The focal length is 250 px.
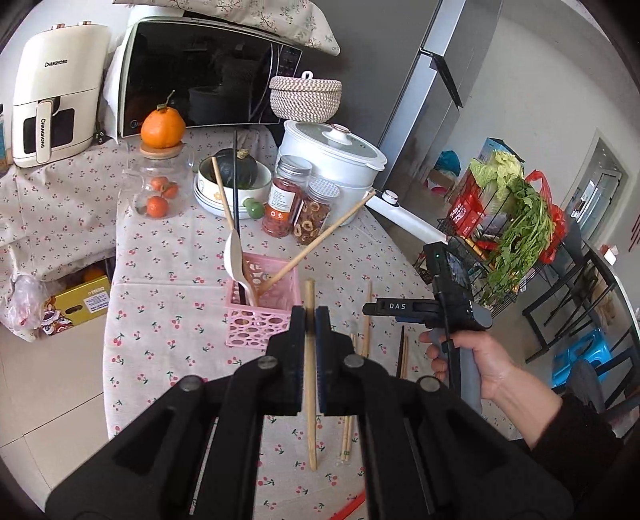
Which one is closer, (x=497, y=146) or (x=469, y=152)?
(x=497, y=146)

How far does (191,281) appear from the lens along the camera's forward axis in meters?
0.328

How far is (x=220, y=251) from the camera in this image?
1.285 feet

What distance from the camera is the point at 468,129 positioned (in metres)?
2.057

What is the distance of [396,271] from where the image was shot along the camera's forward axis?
510 millimetres

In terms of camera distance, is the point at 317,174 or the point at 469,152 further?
the point at 469,152

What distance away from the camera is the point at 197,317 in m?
0.294

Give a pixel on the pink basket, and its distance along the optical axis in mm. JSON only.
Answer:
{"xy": [256, 320], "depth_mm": 244}

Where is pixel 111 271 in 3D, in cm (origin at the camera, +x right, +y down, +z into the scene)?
(-51.5, 5.0, 48.8)

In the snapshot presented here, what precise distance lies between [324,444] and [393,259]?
0.418 metres

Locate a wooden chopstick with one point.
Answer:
(310,400)

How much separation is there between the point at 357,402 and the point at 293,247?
1.312ft

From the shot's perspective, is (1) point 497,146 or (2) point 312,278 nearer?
(2) point 312,278

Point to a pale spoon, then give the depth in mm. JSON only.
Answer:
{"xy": [236, 260], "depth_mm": 234}

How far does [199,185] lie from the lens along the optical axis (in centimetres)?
42.0

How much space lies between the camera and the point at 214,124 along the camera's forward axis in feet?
1.654

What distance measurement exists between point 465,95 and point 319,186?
1.140 m

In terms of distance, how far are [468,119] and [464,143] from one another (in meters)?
0.291

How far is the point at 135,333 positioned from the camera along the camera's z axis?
239 mm

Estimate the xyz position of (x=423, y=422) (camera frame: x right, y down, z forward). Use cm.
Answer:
(3.2, 4.8, 5.2)
